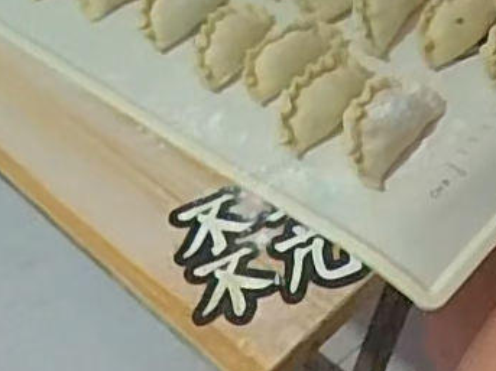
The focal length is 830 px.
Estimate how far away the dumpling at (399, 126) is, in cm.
37.3
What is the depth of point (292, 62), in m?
0.401
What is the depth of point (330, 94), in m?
0.378
